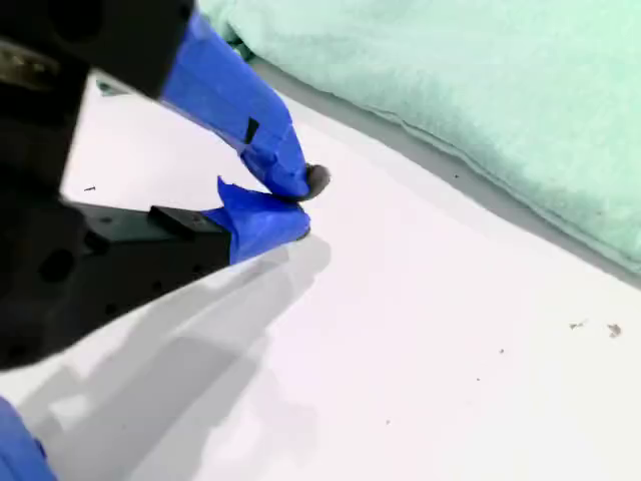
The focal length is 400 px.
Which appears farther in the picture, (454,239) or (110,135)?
(110,135)

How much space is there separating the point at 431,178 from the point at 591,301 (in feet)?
0.221

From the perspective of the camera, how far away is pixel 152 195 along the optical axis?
17.0 cm

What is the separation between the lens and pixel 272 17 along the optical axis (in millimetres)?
189

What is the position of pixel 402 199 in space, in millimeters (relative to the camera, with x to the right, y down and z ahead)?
(30, -17, 149)

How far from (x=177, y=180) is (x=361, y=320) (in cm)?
10.0

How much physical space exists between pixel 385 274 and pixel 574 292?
0.197ft

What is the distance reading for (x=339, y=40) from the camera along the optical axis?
0.175 m

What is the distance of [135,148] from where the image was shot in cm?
18.4

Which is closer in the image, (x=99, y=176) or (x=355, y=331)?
(x=355, y=331)

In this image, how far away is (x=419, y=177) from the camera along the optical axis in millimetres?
154

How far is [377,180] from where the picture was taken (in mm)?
156

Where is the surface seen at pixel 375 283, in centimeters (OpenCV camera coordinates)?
(1.8, 1.3, 13.7)

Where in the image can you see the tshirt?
(481,90)

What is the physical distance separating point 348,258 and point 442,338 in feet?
0.138

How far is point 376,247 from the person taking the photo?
0.142 meters

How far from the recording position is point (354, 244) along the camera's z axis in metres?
0.145

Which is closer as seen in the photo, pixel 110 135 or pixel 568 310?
pixel 568 310
